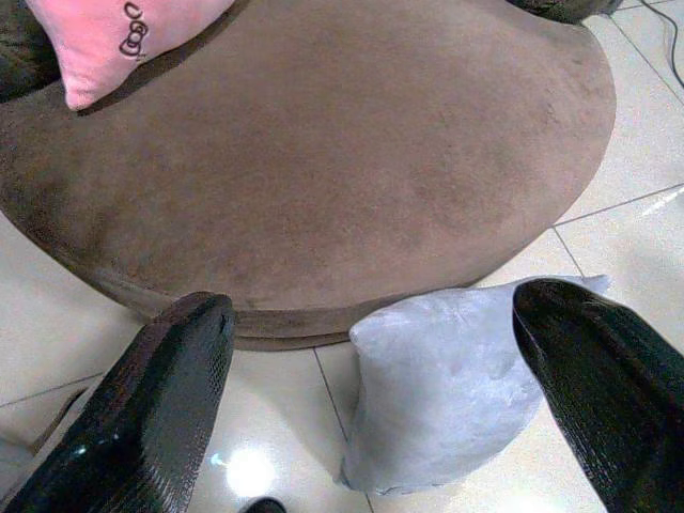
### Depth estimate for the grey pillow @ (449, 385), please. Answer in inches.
~17.1 in

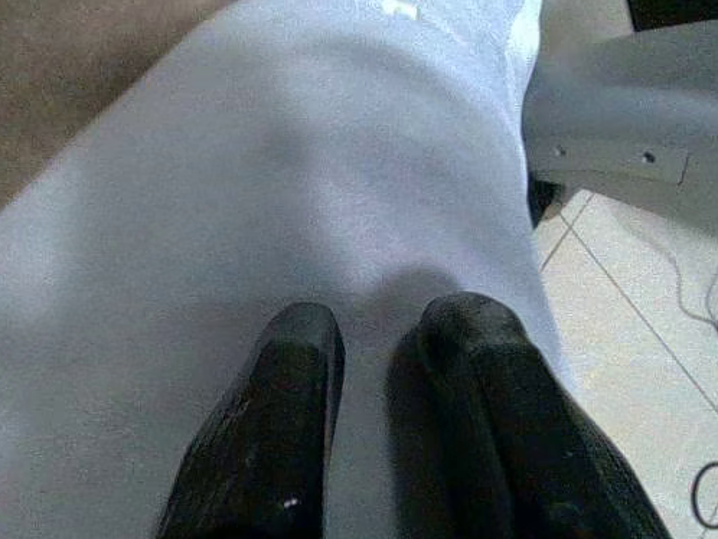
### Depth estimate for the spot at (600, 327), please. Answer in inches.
~32.4 in

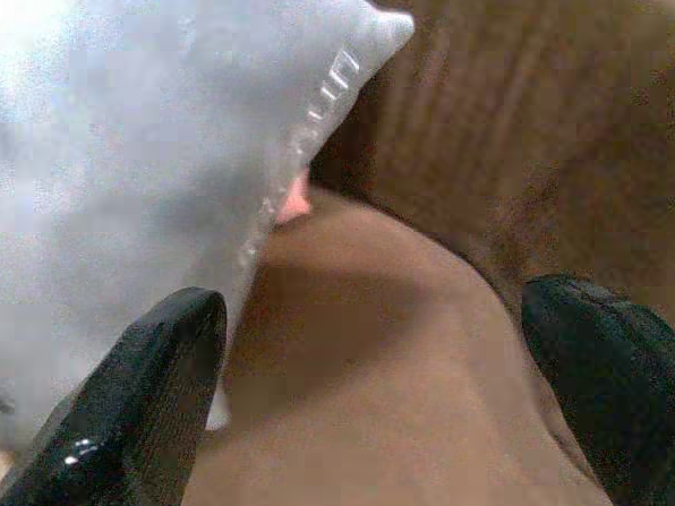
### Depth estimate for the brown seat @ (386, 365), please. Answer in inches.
~19.2 in

